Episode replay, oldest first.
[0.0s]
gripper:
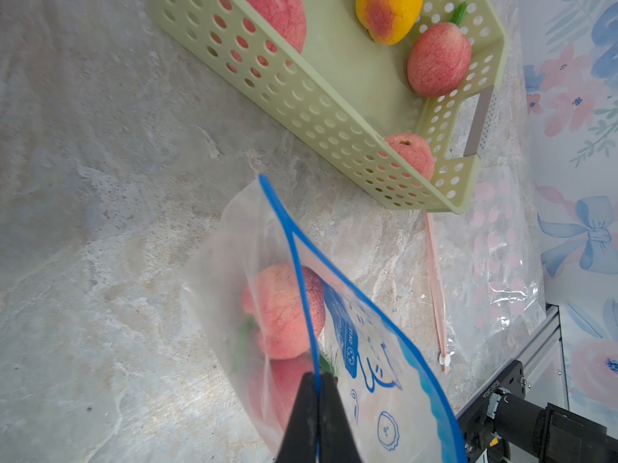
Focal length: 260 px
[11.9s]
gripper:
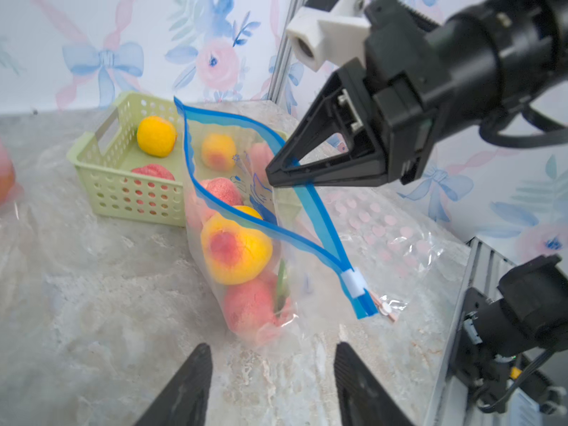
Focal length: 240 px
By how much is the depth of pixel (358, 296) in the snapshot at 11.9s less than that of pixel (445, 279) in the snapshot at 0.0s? 215 millimeters
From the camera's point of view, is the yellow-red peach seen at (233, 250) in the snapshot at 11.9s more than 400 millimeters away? Nope
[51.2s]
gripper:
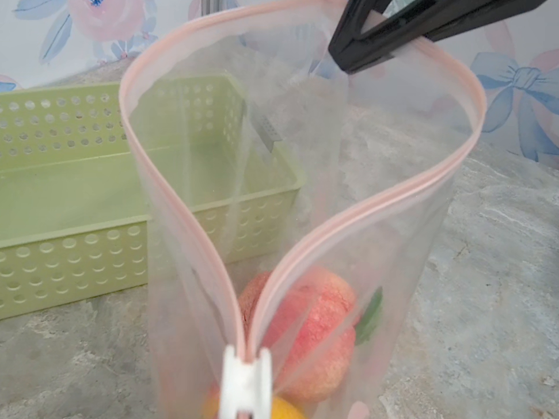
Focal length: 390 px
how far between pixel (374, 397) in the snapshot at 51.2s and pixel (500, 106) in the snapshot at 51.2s 482 millimeters
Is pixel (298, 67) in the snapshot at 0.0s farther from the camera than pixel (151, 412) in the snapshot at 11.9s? Yep
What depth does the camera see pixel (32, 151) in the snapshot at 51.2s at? 401 millimeters
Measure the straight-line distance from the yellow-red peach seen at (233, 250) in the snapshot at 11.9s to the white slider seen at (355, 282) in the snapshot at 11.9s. 87 millimeters
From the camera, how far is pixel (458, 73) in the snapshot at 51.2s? 160 millimeters
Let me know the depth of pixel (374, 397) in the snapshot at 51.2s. 286 millimeters
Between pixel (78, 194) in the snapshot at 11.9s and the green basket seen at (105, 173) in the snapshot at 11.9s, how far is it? 102 millimeters
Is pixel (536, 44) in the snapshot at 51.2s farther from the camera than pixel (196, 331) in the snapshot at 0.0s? Yep
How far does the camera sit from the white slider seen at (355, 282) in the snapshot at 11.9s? 136 millimeters
